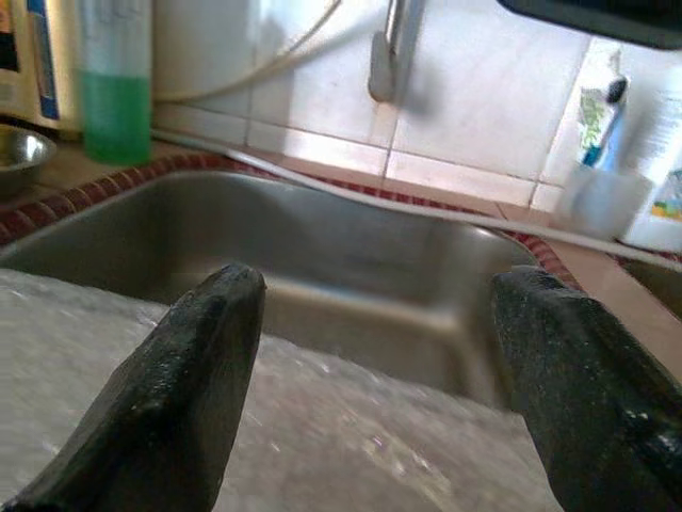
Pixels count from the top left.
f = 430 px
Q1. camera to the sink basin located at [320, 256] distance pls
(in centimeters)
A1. 52.6 centimeters or so.

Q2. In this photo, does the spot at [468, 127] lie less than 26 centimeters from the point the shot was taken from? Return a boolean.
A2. False

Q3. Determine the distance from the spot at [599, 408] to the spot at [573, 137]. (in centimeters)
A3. Just about 54.5 centimeters.

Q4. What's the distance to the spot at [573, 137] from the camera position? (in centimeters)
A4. It's about 52.3 centimeters away.

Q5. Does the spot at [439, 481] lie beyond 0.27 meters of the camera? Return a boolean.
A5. False

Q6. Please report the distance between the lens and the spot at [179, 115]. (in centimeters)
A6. Looks like 57.1 centimeters.

